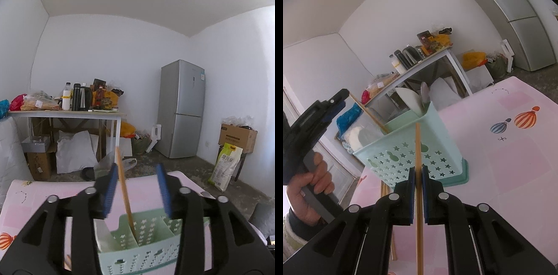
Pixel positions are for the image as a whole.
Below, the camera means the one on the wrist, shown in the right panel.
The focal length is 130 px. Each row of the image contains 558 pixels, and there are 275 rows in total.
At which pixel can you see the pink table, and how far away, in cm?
[524,148], 17.5 cm

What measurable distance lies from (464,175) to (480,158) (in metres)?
0.05

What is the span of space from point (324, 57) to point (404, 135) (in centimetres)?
258.8

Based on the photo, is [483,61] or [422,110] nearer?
[422,110]

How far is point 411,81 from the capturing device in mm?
1989

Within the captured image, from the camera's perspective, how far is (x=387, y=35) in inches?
69.03

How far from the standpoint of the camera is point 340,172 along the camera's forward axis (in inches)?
63.92

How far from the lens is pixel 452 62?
0.85 metres

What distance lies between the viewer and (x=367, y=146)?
0.664 feet

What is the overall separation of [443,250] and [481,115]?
331 millimetres

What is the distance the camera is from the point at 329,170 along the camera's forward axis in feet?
4.94

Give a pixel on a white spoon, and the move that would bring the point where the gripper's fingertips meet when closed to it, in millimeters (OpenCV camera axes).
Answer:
(408, 99), offset (-13, -87, 31)

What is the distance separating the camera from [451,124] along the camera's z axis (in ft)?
1.30

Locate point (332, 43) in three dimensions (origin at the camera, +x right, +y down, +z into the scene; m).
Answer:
(-1.763, -1.932, 1.666)

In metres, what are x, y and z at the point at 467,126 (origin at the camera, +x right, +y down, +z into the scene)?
(0.127, -0.029, 0.335)

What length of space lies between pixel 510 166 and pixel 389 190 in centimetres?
28.0

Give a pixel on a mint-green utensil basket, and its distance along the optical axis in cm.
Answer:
(440, 157), 18.5 cm

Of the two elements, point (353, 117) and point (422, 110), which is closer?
point (422, 110)

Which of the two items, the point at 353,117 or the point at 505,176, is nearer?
the point at 505,176

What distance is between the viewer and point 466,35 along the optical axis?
58.48 inches
